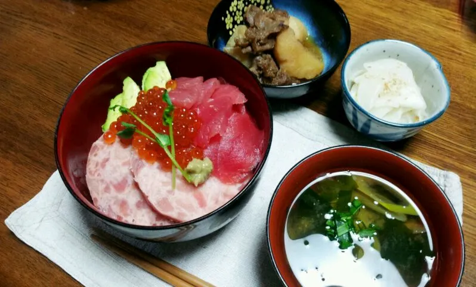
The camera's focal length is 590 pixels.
[INFO] depth order point <428, 235> vs the blue ceramic bowl at <420, 74> - farther: the blue ceramic bowl at <420, 74>
[INFO] depth order the red lacquer bowl at <110, 85> vs point <413, 31> - farther: point <413, 31>
[INFO] estimated 3D distance, the blue ceramic bowl at <420, 74> to the red lacquer bowl at <110, 85>: 23.5 centimetres
[INFO] depth reading for the green vegetable in soup at <382, 197>: 39.8 centimetres
